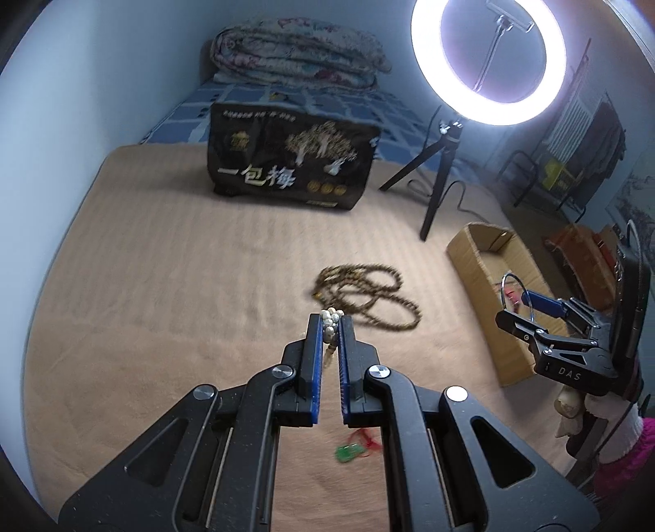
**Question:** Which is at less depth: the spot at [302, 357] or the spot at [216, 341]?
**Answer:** the spot at [302, 357]

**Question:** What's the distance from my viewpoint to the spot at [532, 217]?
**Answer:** approximately 154.3 centimetres

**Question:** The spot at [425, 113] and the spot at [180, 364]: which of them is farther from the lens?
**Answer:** the spot at [425, 113]

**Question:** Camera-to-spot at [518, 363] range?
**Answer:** approximately 23.4 centimetres

